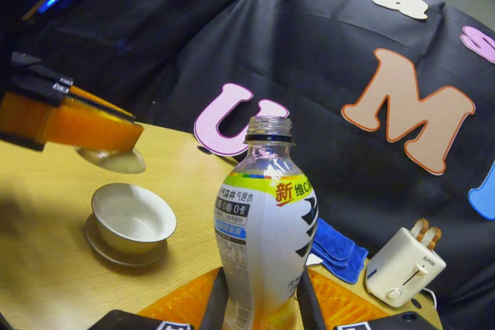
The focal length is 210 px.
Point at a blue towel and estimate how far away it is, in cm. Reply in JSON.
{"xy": [340, 252], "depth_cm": 45.7}
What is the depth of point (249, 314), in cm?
11.0
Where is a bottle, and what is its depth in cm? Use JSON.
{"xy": [266, 212], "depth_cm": 9.4}
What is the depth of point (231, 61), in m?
0.76
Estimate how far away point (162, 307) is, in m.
0.08
